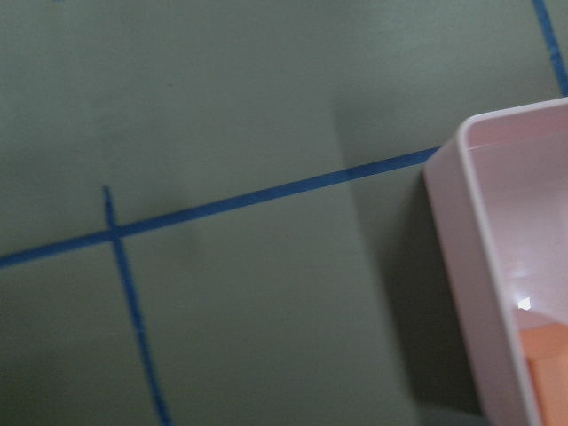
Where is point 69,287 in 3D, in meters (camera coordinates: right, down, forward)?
(-0.183, 0.061, 0.352)

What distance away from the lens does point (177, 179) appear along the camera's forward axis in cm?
35.3

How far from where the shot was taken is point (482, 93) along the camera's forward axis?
350mm

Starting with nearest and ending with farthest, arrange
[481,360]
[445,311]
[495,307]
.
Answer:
1. [495,307]
2. [481,360]
3. [445,311]

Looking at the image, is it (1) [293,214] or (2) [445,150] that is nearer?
(2) [445,150]

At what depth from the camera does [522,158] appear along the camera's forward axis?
0.346 m

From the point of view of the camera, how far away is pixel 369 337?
345 millimetres

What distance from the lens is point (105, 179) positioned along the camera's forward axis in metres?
0.355

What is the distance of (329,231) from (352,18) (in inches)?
7.26

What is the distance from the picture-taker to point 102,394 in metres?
0.349

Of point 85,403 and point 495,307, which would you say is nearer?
point 495,307

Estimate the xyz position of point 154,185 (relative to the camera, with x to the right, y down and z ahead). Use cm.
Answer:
(-11.1, -2.5, 35.3)

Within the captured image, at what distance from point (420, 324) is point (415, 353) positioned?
0.025m

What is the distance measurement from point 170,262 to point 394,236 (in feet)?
0.624

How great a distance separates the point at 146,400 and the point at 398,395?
21.1 cm

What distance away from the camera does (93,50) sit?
1.178 ft

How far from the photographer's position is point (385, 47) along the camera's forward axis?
353 mm

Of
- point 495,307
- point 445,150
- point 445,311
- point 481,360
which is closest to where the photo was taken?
point 495,307

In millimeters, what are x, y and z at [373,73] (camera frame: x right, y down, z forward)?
(76, -121, 353)

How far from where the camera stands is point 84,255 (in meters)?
0.353

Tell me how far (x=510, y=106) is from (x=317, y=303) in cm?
23.4

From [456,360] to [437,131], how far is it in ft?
0.630

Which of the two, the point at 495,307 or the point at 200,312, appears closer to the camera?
the point at 495,307
